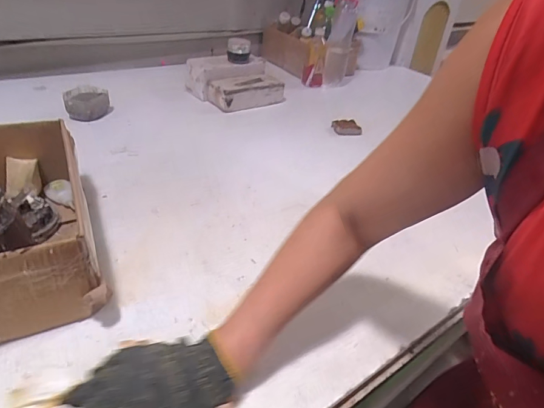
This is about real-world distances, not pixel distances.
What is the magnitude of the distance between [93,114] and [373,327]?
2.593 ft

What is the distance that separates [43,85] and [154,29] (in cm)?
40.5

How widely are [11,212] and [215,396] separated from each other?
0.281 meters

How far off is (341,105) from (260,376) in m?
1.062

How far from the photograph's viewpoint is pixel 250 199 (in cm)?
68.3

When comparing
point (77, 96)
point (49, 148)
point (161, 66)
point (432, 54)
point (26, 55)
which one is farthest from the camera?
point (432, 54)

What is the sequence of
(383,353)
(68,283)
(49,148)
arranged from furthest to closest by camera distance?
(49,148)
(383,353)
(68,283)

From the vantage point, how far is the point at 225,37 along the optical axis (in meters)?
1.390

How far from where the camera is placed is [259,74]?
3.581 ft

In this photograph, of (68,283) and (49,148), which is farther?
(49,148)

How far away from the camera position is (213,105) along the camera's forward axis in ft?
3.277

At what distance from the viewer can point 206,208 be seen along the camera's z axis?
2.113 ft

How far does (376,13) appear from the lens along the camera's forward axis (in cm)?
136.0

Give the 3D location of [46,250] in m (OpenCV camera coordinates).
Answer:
(-0.229, 0.047, 0.368)

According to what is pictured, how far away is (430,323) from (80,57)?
122.7 cm

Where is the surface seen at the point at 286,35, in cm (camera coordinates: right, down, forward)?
(5.2, -60.4, 130.5)

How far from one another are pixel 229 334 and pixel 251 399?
0.237ft

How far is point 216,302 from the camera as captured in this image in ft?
1.589

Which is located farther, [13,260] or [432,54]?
[432,54]

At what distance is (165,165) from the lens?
0.746 m

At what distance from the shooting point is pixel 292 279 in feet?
1.262

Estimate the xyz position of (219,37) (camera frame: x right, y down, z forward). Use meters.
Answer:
(-0.201, -0.633, 1.383)

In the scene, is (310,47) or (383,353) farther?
(310,47)
